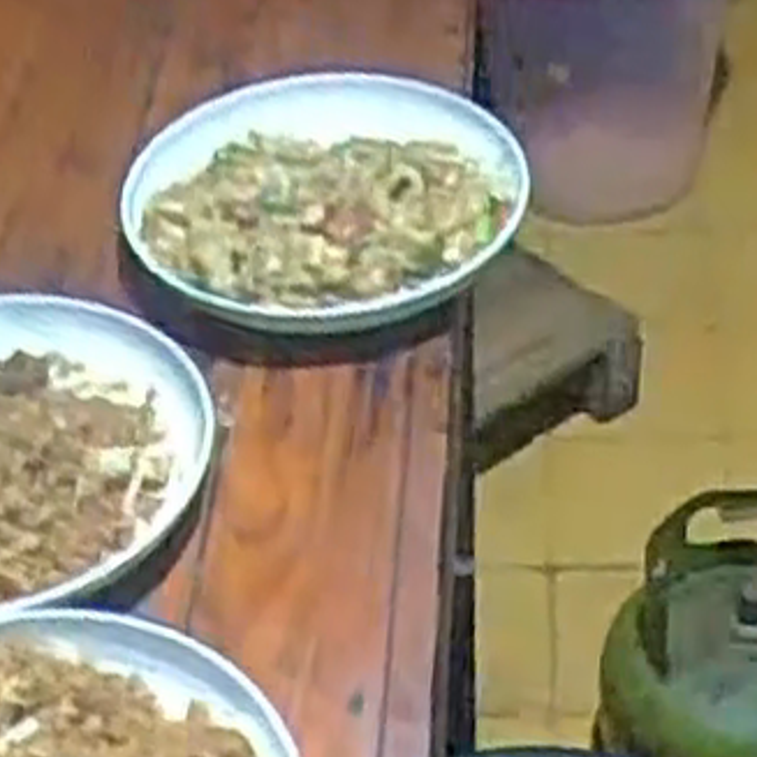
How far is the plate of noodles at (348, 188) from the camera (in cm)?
92.0
